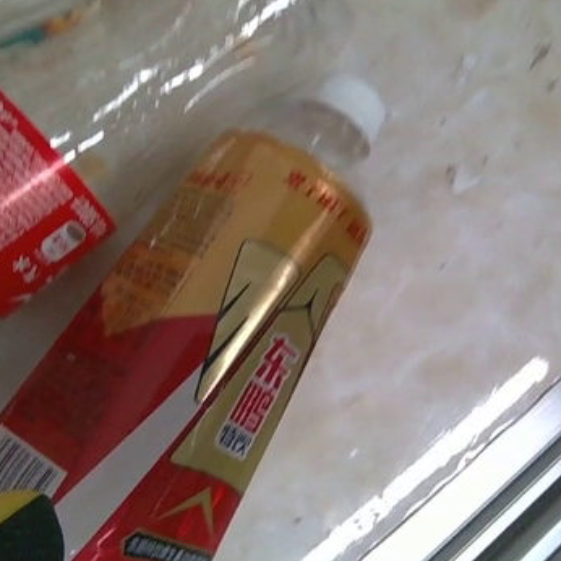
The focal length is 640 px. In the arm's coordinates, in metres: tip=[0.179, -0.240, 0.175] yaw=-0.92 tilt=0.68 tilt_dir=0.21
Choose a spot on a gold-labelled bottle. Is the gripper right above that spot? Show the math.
Gold-labelled bottle: at (211, 372)
Going straight down, the gripper lands at: (257, 458)
Error right in the picture ≈ -0.016 m
Error up in the picture ≈ 0.025 m
Picture right, in the arm's axes = (cos(yaw), sin(yaw)) = (cos(-0.92), sin(-0.92)) = (0.606, -0.796)
Picture up, in the arm's axes = (-sin(yaw), cos(yaw)) = (0.796, 0.606)
Move = error right × picture right + error up × picture up = -0.016 × (0.606, -0.796) + 0.025 × (0.796, 0.606) = (0.010, 0.028) m
Target = tip + move = (0.179, -0.240) + (0.010, 0.028) = (0.189, -0.212) m
Distance to move = √(0.010² + 0.028²) = 0.030 m
Lined up (within 0.02 m)? 0.030 ≥ 0.02, so no
